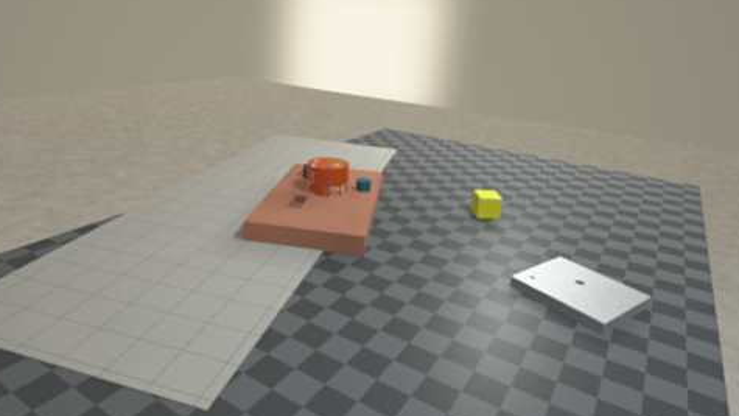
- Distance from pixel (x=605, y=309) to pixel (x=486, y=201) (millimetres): 211
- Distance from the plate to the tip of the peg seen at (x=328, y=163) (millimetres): 34
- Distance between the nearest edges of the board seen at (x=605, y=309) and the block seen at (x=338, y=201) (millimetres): 138
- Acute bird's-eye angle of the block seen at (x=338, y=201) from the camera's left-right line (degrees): 84
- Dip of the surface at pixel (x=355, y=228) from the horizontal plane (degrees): 2
